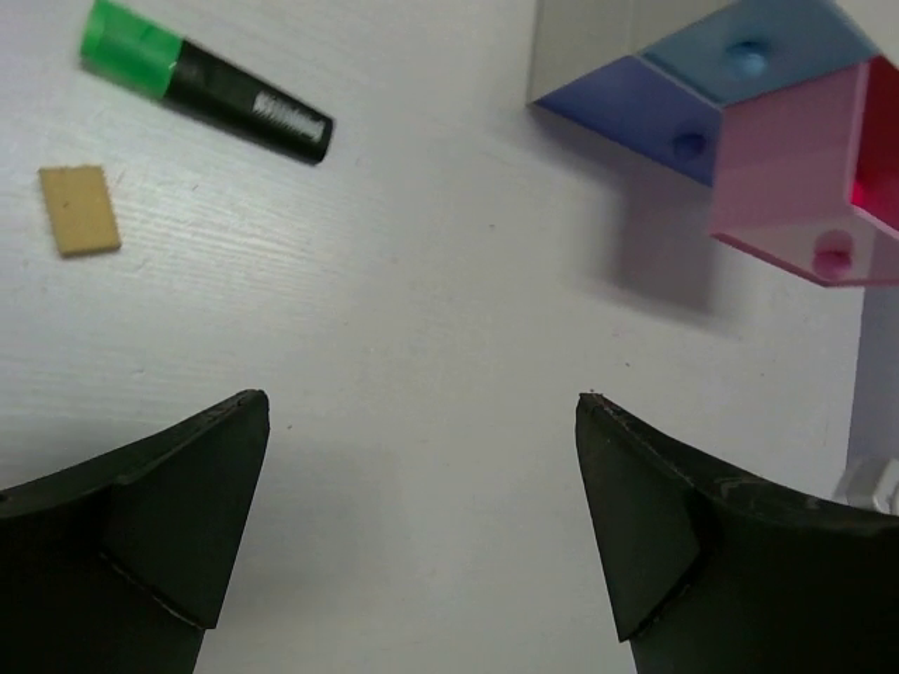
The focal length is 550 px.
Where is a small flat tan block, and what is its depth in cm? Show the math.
Location: (79, 211)
Edges: (70, 168), (90, 253)
Size in pixels = sqrt((90 - 70)^2 + (253 - 168)^2) = 87 px
True size ≈ 3.3 cm
Depth = focal length * true size / size in pixels = 550 * 3.3 / 87 = 20.9 cm
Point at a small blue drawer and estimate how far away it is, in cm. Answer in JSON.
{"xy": [745, 54], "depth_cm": 25.7}
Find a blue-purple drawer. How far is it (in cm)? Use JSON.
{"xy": [632, 115], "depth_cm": 34.1}
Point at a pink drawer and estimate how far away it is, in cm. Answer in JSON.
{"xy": [794, 183], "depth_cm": 27.4}
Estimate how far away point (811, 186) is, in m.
0.27
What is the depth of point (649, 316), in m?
0.41
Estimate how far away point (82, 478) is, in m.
0.09
